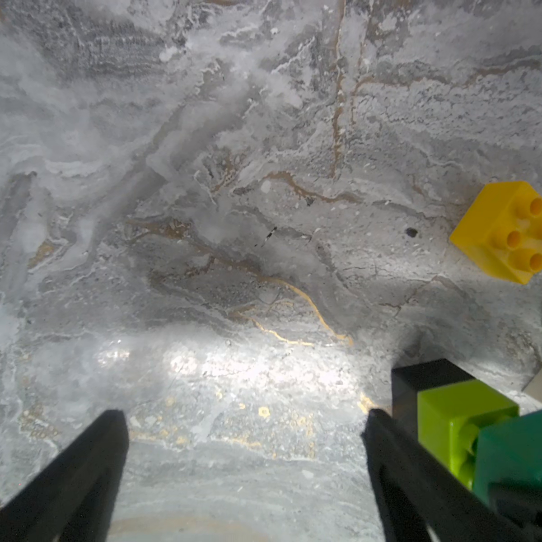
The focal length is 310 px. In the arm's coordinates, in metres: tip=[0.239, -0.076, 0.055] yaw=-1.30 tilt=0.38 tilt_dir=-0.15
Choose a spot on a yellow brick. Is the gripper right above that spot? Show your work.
Yellow brick: at (510, 230)
Going straight down, the gripper lands at: (230, 360)
Error right in the image ≈ 0.118 m
Error up in the image ≈ 0.056 m
Image right, in the arm's axes = (cos(yaw), sin(yaw)) = (cos(-1.30), sin(-1.30)) = (0.267, -0.964)
Image up, in the arm's axes = (-sin(yaw), cos(yaw)) = (0.964, 0.267)
Move = error right * image right + error up * image up = 0.118 * (0.267, -0.964) + 0.056 * (0.964, 0.267) = (0.085, -0.099) m
Goal = tip + move = (0.239, -0.076) + (0.085, -0.099) = (0.324, -0.175) m
Length of the move = sqrt(0.085^2 + (-0.099)^2) = 0.130 m
Lined up (within 0.02 m)? 0.130 >= 0.02, so no
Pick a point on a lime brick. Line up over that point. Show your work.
Lime brick: at (461, 407)
Going straight down, the gripper lands at: (230, 360)
Error right in the image ≈ 0.090 m
Error up in the image ≈ -0.010 m
Image right, in the arm's axes = (cos(yaw), sin(yaw)) = (cos(-1.30), sin(-1.30)) = (0.267, -0.964)
Image up, in the arm's axes = (-sin(yaw), cos(yaw)) = (0.964, 0.267)
Move = error right * image right + error up * image up = 0.090 * (0.267, -0.964) + (-0.010) * (0.964, 0.267) = (0.014, -0.089) m
Goal = tip + move = (0.239, -0.076) + (0.014, -0.089) = (0.253, -0.165) m
Length of the move = sqrt(0.014^2 + (-0.089)^2) = 0.090 m
Already lined up (within 0.02 m)? 0.090 >= 0.02, so no
